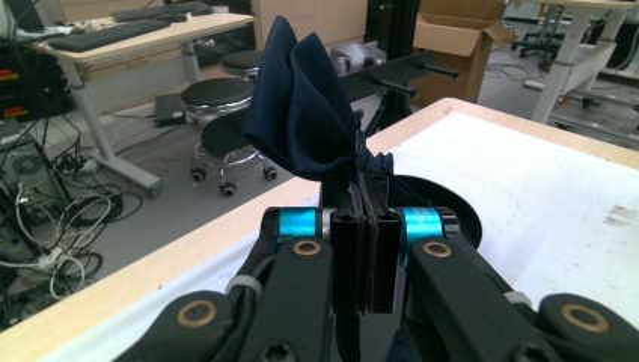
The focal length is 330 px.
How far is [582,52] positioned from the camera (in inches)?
75.69

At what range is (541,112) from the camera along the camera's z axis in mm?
1873

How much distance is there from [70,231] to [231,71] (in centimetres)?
97.7

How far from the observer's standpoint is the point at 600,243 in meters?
0.37

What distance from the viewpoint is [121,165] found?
5.107ft

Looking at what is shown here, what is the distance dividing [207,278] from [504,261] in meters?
0.31

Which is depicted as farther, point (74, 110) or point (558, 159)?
point (74, 110)

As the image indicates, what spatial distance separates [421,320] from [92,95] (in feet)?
5.80

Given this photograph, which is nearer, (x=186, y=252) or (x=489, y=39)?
(x=186, y=252)

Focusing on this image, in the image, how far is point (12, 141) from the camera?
1.20 m

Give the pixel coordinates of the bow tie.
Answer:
(302, 106)

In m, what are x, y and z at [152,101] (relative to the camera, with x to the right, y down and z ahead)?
(-1.198, -0.570, 2.339)

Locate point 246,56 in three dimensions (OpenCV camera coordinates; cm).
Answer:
(-38.2, -64.9, 170.1)

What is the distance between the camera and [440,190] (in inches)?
15.91

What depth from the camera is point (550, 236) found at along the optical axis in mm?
376

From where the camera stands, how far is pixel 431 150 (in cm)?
53.5

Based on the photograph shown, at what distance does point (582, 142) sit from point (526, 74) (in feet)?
9.27
